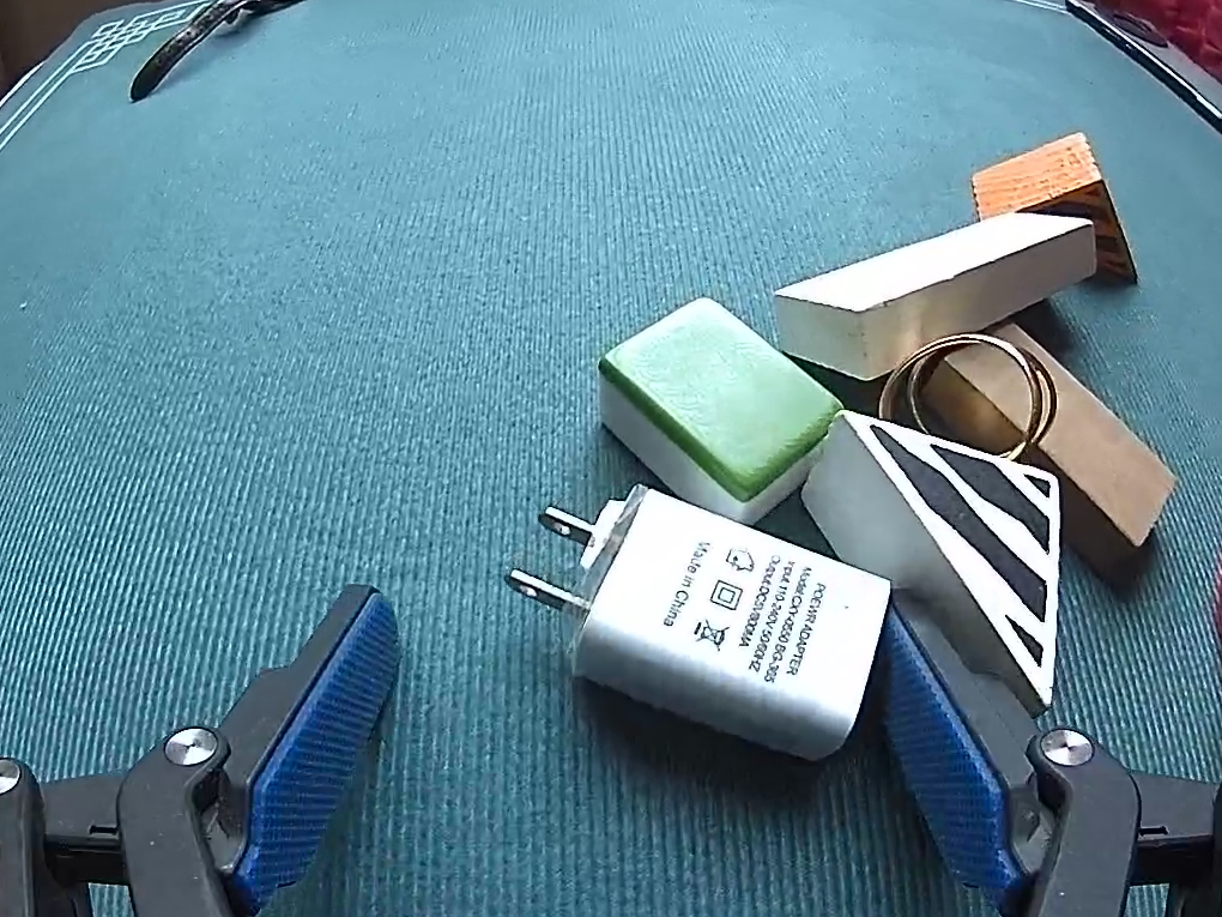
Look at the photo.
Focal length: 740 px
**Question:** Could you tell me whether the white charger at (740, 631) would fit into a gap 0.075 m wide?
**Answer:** yes

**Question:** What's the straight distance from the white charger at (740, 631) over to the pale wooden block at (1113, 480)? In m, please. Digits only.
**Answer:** 0.091

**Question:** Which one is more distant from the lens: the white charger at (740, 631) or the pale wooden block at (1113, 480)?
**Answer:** pale wooden block

